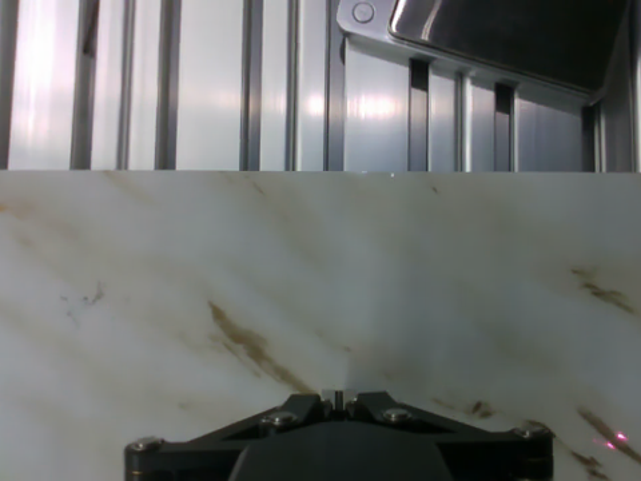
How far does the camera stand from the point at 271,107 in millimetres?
291

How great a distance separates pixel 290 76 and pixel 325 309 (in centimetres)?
11.3

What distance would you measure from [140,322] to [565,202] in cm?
20.3

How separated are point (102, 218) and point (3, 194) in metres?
0.048

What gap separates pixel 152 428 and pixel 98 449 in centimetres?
2.6

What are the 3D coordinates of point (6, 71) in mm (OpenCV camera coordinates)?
(-152, -82, 301)

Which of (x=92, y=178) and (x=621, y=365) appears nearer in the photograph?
(x=621, y=365)

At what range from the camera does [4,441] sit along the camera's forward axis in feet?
0.925

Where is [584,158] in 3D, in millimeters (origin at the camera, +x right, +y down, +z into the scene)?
(124, -39, 278)

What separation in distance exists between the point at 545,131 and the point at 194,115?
0.167 meters

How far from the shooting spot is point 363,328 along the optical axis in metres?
0.275

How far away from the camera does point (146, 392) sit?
280 millimetres

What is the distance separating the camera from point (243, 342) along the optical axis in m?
0.279

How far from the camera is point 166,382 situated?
0.917ft

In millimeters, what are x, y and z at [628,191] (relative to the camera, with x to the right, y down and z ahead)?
(142, -22, 272)

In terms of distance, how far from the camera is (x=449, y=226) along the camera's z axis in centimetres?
27.7

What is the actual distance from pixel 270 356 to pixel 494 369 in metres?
0.102

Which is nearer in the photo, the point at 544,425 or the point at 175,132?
the point at 544,425

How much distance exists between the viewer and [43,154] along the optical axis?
0.295 meters

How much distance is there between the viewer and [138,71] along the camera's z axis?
0.974 ft

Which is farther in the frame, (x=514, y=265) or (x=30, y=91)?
(x=30, y=91)
